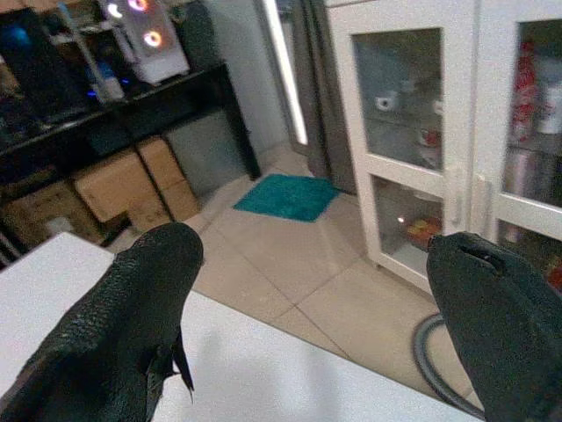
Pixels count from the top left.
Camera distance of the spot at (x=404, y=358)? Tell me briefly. That's 905 millimetres.
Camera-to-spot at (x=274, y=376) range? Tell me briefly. About 265 millimetres.
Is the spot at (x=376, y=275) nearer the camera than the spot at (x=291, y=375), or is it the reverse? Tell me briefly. Going with the spot at (x=291, y=375).
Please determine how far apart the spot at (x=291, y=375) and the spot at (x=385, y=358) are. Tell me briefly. They're about 747 millimetres apart.
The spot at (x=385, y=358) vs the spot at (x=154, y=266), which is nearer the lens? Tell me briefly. The spot at (x=154, y=266) sits closer.
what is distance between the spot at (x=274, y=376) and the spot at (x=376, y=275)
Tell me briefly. Around 920 millimetres.
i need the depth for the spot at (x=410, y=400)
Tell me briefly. Its depth is about 232 millimetres.
